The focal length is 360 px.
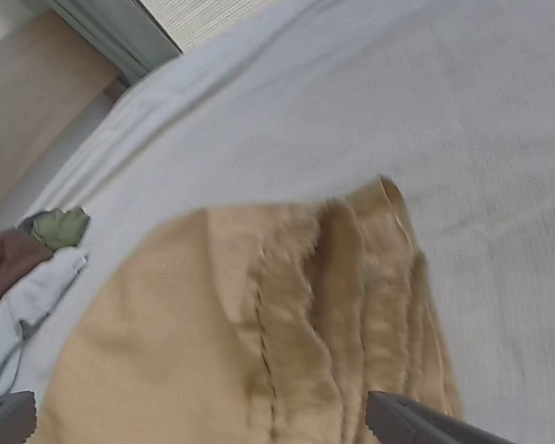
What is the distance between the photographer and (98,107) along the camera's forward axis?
3.946ft

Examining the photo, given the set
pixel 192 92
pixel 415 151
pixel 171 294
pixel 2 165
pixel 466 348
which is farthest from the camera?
pixel 2 165

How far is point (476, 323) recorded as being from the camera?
146 millimetres

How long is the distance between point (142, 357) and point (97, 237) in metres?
0.336

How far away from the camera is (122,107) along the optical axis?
1.103 m

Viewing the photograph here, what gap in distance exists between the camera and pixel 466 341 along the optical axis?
144 millimetres

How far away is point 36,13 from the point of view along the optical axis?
1.056 metres

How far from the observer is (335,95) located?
0.346 m

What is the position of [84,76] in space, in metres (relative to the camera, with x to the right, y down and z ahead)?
(-0.700, -0.549, 1.142)

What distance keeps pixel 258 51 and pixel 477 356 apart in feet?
1.921

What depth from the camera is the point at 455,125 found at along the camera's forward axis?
230 mm

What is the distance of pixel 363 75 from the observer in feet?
1.117

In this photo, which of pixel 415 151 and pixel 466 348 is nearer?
pixel 466 348

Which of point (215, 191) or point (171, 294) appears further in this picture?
point (215, 191)

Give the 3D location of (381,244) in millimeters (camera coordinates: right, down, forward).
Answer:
(54, 12, 186)

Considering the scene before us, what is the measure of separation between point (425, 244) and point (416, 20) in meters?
0.299

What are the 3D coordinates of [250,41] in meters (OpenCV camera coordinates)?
(-0.046, -0.385, 0.718)

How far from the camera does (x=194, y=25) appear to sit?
3.824ft

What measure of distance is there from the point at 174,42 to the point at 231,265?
131.0 centimetres

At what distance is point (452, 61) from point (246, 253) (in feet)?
0.791

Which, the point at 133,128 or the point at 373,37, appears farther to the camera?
the point at 133,128

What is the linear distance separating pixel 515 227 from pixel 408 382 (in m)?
0.090

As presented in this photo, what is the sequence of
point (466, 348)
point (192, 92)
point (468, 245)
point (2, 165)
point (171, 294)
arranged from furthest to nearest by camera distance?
point (2, 165)
point (192, 92)
point (171, 294)
point (468, 245)
point (466, 348)
